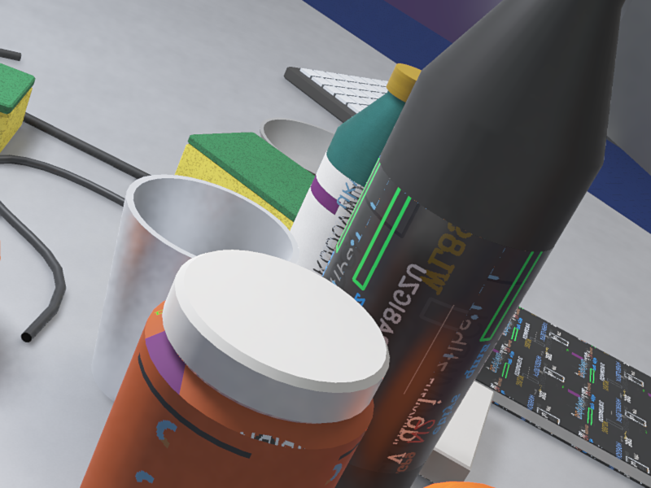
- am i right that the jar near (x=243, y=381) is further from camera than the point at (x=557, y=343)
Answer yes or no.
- no
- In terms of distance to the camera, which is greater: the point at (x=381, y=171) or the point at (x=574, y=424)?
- the point at (x=574, y=424)
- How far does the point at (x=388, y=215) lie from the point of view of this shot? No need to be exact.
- 0.34 m
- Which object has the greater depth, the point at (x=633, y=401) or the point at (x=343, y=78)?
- the point at (x=343, y=78)
